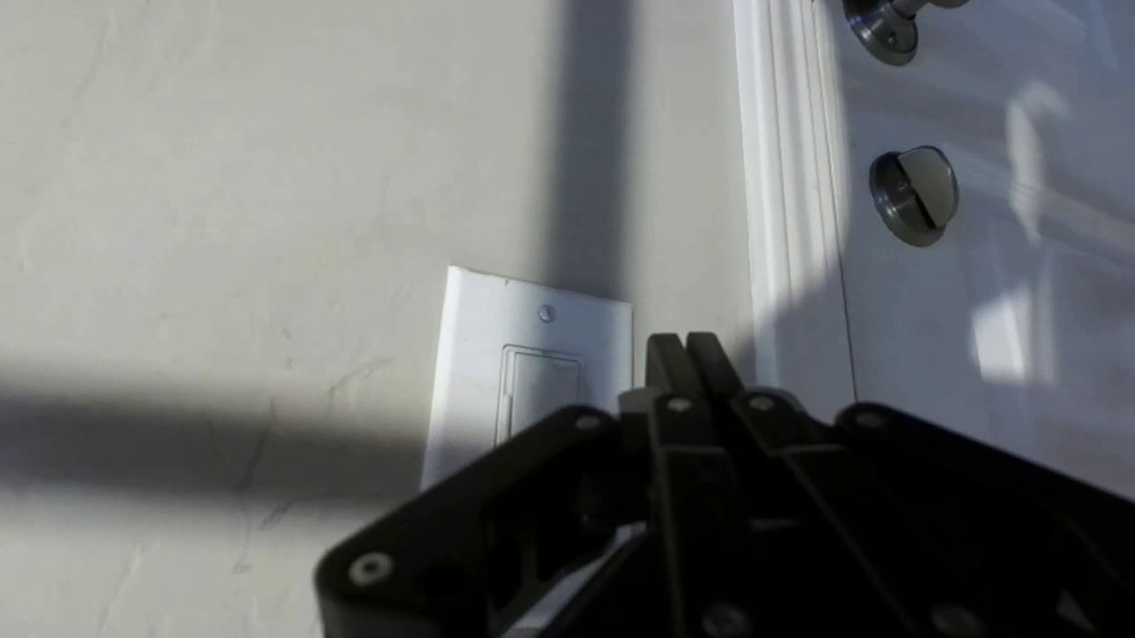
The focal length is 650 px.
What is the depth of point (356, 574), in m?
0.084
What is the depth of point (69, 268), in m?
0.204
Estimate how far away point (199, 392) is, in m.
0.209
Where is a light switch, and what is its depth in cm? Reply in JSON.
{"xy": [537, 380], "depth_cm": 25.6}
